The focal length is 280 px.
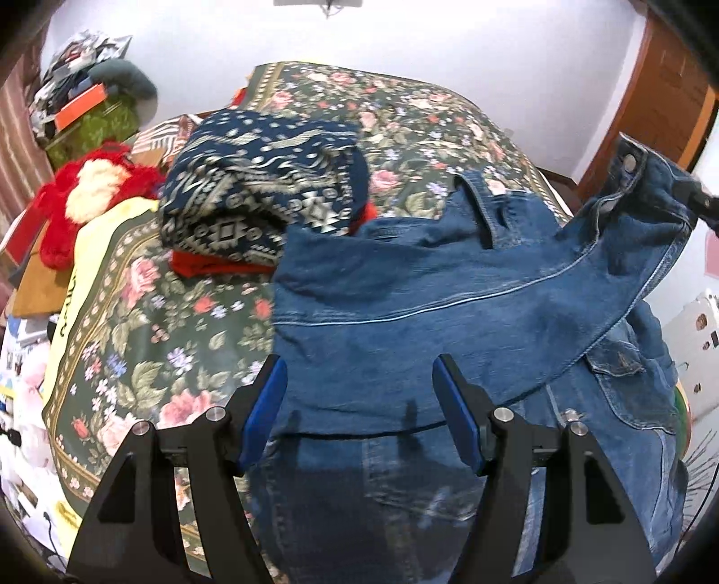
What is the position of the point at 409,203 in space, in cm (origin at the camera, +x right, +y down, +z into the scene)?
(6.1, -10.8, 33.0)

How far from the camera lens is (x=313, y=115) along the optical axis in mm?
453

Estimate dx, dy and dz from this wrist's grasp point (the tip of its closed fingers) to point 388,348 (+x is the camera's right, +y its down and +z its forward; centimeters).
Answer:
(2.1, 0.9, 7.3)

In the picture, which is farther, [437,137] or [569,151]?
[569,151]

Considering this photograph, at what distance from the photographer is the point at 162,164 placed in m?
0.58

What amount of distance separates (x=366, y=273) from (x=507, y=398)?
15.5 cm

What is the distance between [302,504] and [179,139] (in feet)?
3.18

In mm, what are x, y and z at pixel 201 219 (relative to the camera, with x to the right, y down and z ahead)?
(-145, -65, 218)

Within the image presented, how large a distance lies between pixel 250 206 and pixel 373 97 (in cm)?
52.4

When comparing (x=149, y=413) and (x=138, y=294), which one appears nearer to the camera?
(x=149, y=413)

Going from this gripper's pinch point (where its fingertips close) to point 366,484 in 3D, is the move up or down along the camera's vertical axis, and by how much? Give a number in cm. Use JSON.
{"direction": "down", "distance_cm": 8.4}

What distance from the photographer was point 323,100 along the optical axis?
46.7 centimetres

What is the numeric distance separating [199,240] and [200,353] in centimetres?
10.3

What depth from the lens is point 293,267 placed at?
0.737ft

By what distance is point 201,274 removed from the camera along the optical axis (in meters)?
0.26

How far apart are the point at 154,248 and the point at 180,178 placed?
0.12 metres

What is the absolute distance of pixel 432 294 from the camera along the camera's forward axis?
241 mm

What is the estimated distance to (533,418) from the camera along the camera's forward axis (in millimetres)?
155

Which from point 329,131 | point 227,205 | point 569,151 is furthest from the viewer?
point 569,151

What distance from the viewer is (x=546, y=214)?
12.29 inches

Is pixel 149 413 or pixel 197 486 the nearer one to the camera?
pixel 197 486

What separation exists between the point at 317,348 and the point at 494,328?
145mm

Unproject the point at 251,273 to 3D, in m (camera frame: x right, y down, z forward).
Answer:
(-0.117, -0.018, 0.281)

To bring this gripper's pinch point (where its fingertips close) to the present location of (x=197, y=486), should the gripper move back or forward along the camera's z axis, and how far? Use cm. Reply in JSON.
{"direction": "back", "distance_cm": 8.6}

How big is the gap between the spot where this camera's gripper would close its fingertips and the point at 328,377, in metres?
0.07

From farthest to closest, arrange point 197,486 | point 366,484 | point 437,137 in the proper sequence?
point 437,137 > point 366,484 > point 197,486

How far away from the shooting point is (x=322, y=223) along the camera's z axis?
0.24m
